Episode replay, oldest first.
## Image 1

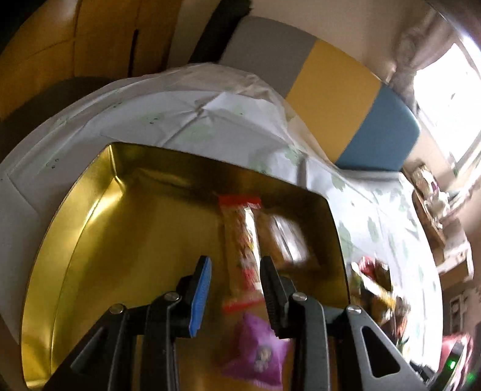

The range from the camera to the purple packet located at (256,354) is 10.6 centimeters.
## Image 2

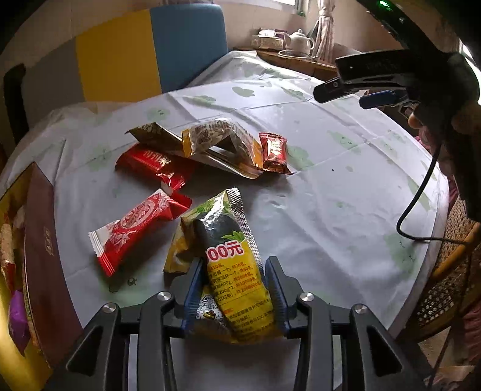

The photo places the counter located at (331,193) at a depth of 18.9 centimeters.
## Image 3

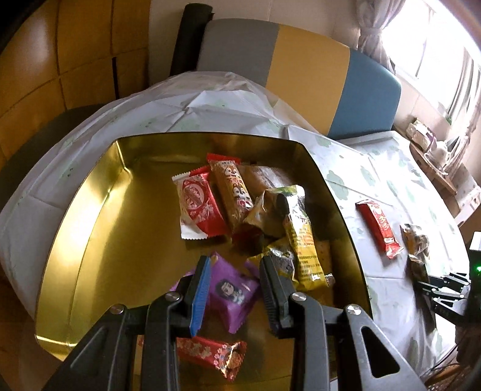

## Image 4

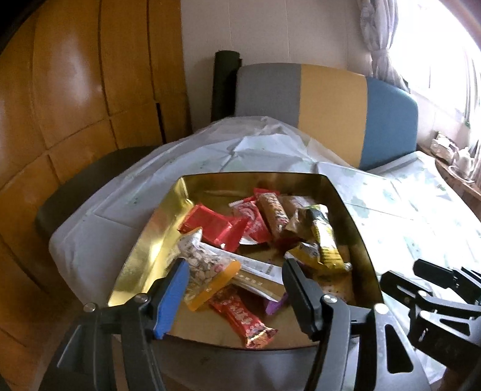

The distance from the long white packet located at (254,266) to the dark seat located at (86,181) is 68.8 centimeters.
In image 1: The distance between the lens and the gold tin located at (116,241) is 15.2 centimeters.
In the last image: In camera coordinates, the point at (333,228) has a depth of 26.7 centimeters.
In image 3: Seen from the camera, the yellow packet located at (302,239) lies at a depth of 14.3 centimeters.
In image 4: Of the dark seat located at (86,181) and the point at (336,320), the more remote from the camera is the dark seat located at (86,181).
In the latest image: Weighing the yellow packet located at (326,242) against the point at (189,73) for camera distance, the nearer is the yellow packet located at (326,242).
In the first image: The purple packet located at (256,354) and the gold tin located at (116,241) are 16.3 centimeters apart.
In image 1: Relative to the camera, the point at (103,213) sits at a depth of 16.4 centimeters.
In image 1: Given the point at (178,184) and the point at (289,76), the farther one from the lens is the point at (289,76).
